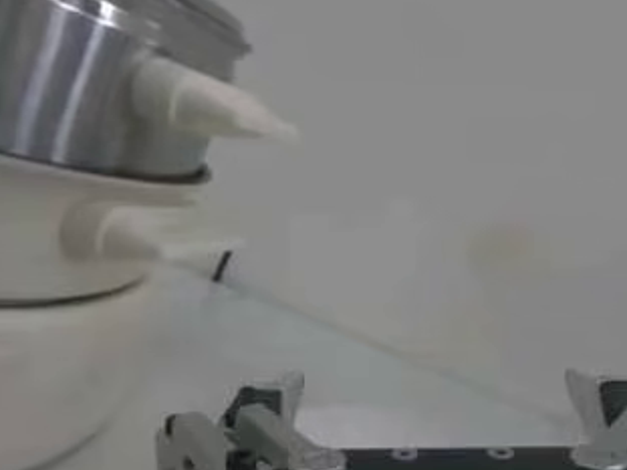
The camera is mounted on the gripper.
Give me the depth of point (468, 69).
approximately 0.638 m
Please report the distance between the lens and point (581, 105).
approximately 0.625 m
From the camera's point of view, is point (89, 132) more than 0.6 m away?
nope
Is point (404, 392) farther from the camera than point (33, 313), or is it the other way around?
point (404, 392)
How far back from the lens is point (422, 378)?
approximately 0.614 m
Camera distance of point (142, 53)?
approximately 0.264 m
